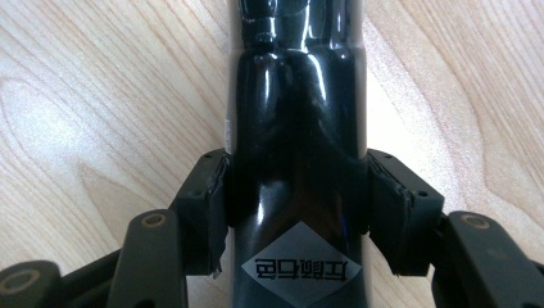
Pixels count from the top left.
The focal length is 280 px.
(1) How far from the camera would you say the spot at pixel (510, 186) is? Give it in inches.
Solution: About 4.3 inches.
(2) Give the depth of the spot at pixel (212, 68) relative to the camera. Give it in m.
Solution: About 0.103 meters.
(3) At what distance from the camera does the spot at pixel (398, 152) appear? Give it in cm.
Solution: About 10.8 centimeters.
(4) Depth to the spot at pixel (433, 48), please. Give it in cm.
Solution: About 10.2 centimeters.
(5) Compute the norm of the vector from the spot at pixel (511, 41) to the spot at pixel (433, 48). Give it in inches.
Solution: About 1.1 inches.
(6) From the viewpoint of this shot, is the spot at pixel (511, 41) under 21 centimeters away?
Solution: Yes.
